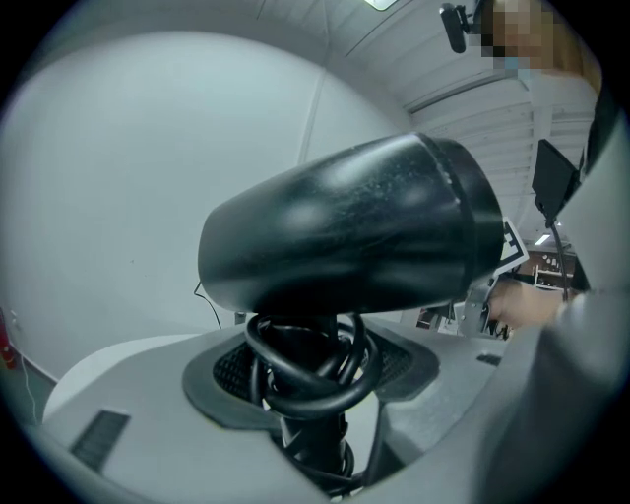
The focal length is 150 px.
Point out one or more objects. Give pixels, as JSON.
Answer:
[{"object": "glossy black cord", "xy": [305, 379]}]

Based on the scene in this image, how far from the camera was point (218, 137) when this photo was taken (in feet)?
1.26

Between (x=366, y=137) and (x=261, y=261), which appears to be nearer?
(x=261, y=261)

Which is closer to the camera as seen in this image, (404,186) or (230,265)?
(404,186)

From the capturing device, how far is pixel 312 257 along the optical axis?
0.209ft

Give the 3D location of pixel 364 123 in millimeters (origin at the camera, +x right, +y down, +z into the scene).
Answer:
(294, -752, 697)

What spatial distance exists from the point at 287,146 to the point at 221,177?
0.28 meters

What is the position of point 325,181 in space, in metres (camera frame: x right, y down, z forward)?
(0.005, -0.030, 0.062)

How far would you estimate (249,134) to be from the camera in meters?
0.43

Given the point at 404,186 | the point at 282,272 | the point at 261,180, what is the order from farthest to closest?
the point at 261,180 > the point at 282,272 > the point at 404,186

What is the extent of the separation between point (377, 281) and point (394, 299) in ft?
0.05

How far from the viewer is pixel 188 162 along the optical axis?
35.2cm

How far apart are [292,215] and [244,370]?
9.7 centimetres

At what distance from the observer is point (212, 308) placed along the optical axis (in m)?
0.42

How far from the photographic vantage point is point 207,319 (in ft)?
1.37

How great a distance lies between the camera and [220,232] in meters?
0.09

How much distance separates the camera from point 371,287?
63mm

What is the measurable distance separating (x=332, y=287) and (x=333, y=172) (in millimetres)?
52
